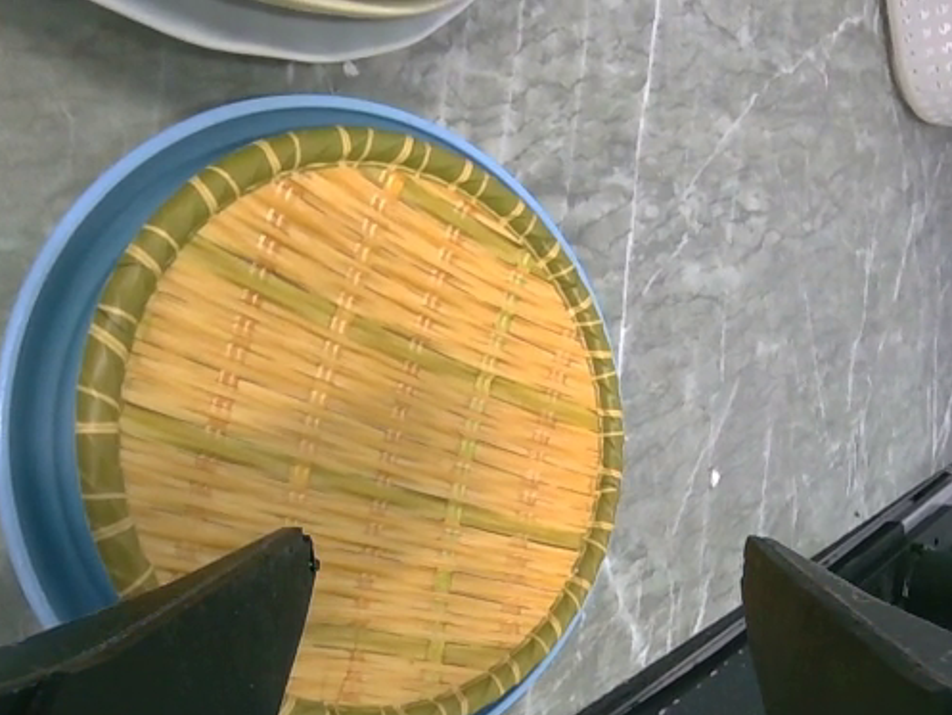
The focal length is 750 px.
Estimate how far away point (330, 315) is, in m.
0.22
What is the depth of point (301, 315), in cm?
20.9
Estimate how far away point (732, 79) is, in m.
0.39
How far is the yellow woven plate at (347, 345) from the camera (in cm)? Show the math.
Actual span ≈ 17.4 cm
Opposite edges: (136, 239), (575, 611)
Span in the image = sqrt((575 - 136)^2 + (611 - 239)^2) = 575 px
Depth = focal length * actual span / span in the image = 750 * 17.4 / 575 = 22.7 cm
